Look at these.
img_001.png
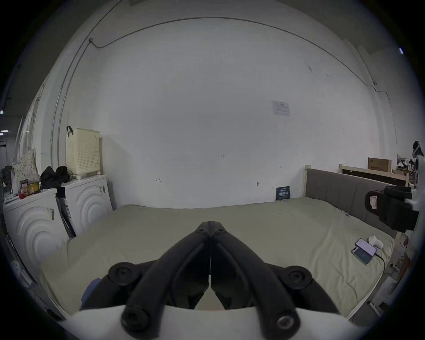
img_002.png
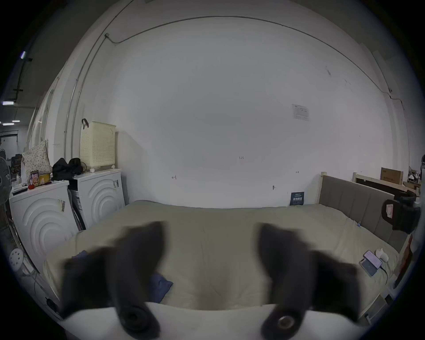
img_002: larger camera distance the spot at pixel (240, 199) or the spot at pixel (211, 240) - The spot at pixel (240, 199).
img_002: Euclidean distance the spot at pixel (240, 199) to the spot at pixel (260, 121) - 76.4 centimeters.
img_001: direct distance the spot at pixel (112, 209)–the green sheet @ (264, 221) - 147.6 centimeters.
